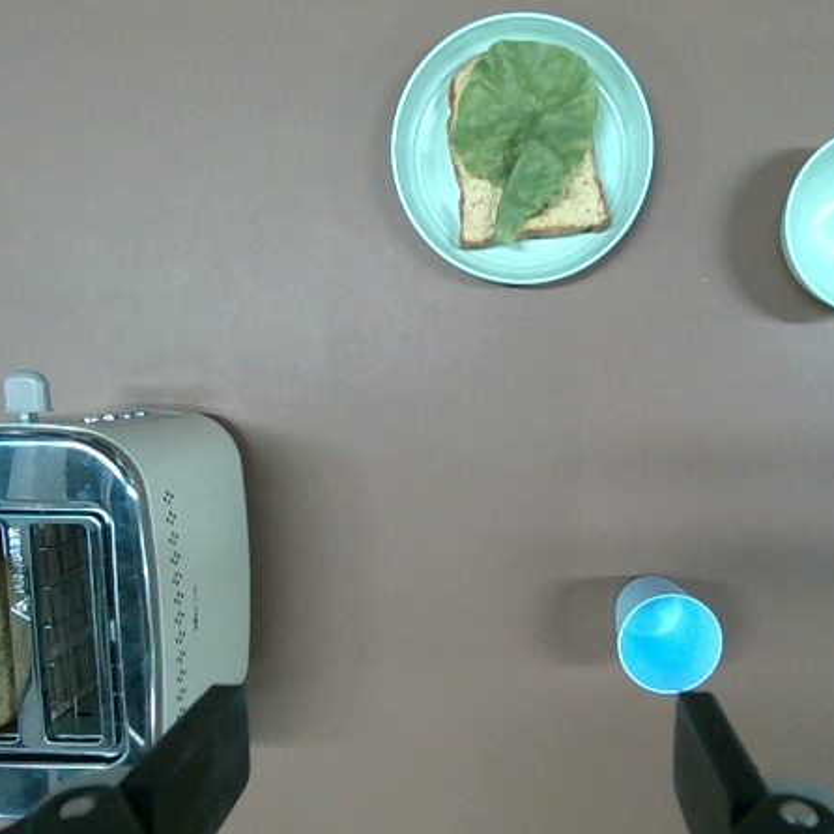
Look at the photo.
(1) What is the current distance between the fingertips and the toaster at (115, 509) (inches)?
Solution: 13.7 in
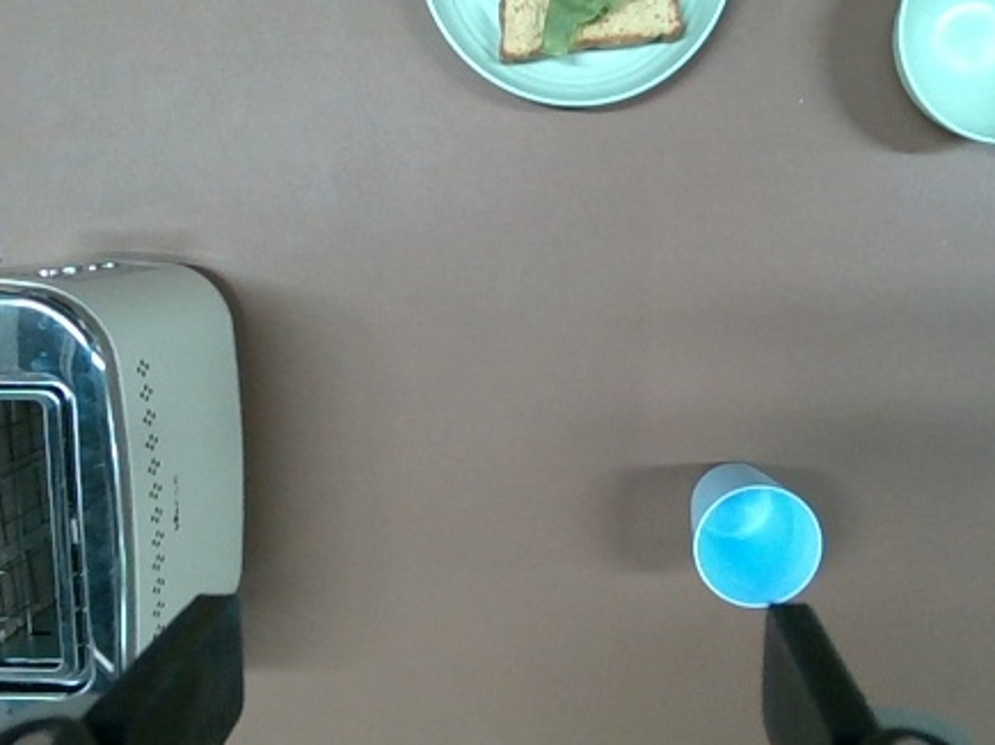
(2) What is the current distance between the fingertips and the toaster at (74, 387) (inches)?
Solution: 13.7 in
